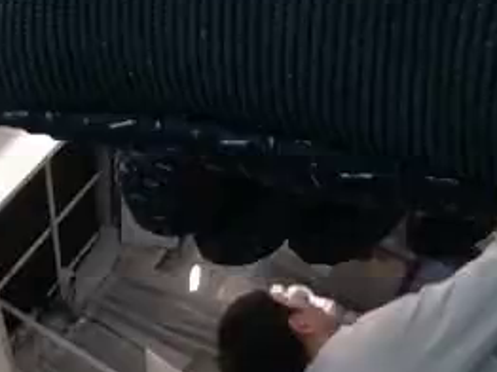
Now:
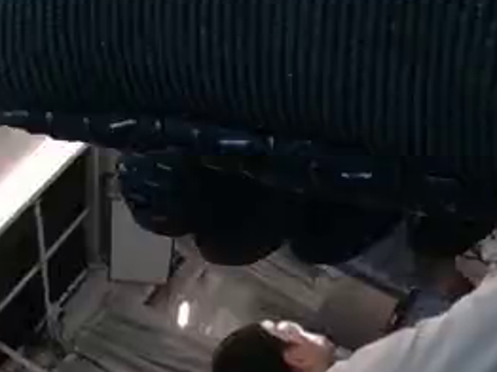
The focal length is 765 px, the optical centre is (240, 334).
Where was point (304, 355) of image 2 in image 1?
[308, 321]
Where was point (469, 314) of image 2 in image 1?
[472, 281]
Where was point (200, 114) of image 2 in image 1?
on the gripper
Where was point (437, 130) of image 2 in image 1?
on the gripper
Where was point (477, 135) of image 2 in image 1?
on the gripper
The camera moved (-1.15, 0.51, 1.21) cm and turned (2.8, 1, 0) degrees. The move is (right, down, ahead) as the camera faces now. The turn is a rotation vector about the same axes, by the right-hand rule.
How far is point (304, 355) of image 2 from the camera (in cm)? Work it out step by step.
Same point in image 1: (308, 321)
Lens distortion: small
Without the rotation = (308, 321) rotated by (-2.8, -1, 0) degrees = (295, 358)
Parallax in x = 295 - 304 = -9 px, too small to triangulate
Depth by eye ≈ 119.1 cm
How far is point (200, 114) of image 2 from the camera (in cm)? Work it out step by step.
Same point in image 1: it moves with the camera, so can't triangulate
Depth by eye ≈ 7.2 cm
